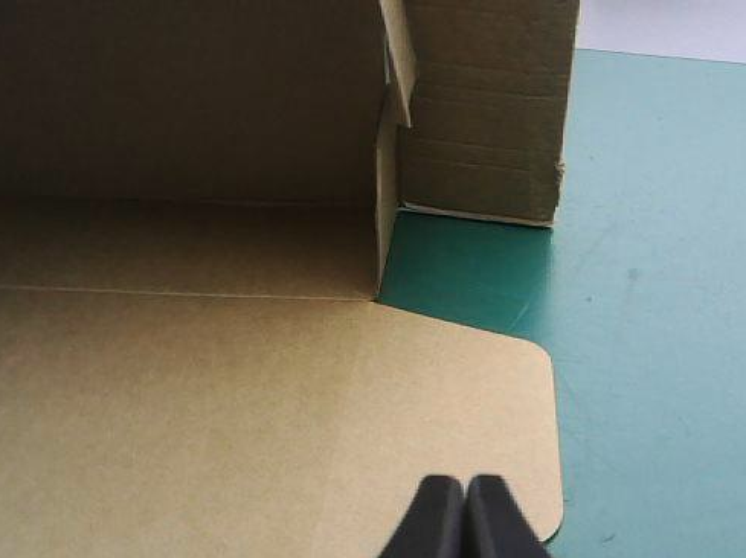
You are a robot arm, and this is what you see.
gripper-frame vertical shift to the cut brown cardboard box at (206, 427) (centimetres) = down by 9
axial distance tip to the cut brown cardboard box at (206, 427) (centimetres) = 20
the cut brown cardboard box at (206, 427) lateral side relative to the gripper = left
